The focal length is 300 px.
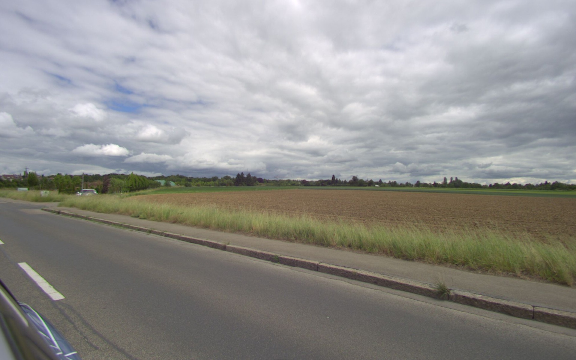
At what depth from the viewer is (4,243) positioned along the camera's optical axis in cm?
796

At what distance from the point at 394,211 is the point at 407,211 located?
4.31ft

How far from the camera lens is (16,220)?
1460cm

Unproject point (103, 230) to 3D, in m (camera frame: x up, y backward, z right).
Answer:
(-1.84, -10.91, -6.58)

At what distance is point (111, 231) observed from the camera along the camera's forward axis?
1084 cm

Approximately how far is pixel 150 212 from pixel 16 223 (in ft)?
17.1

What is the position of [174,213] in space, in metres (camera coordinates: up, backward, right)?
(-1.49, -13.47, -4.89)

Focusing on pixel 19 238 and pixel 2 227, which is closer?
pixel 19 238

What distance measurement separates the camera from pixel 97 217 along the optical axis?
15.1 meters

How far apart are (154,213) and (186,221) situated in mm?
2994

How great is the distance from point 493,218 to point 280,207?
71.2ft

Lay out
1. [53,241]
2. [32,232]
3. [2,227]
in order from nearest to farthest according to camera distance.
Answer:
[53,241]
[32,232]
[2,227]

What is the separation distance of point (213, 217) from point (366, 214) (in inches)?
849

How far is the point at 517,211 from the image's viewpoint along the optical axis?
120ft

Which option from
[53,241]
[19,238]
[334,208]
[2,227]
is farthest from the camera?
[334,208]

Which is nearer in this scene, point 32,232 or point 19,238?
point 19,238

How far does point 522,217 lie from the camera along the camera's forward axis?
95.8 ft

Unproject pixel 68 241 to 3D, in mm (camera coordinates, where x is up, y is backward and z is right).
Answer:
(-1726, -8566, -6164)

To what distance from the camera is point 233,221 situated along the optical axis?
11.0 metres

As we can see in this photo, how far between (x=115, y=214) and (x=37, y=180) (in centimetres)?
7742

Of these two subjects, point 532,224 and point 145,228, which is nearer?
point 145,228

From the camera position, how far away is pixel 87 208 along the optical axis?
2014 cm

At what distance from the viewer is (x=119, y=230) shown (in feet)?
36.4
